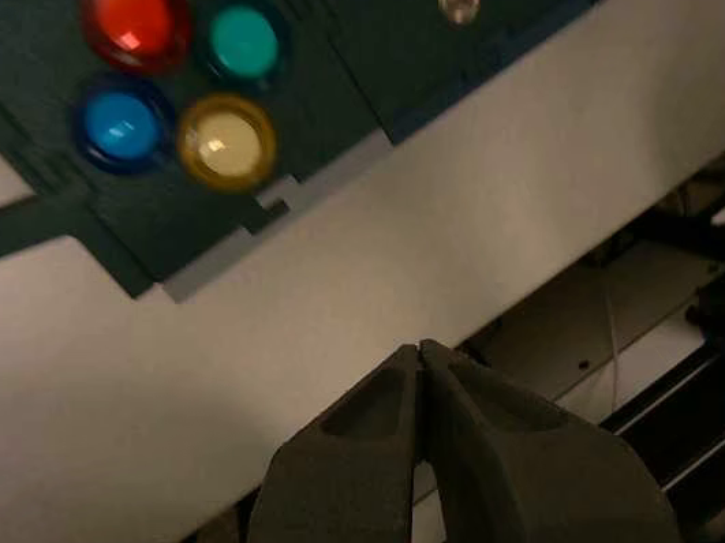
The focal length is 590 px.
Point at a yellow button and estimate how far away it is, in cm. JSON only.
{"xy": [227, 141], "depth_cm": 20.2}
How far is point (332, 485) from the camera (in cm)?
7.4
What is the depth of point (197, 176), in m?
0.21
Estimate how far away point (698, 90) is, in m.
0.36
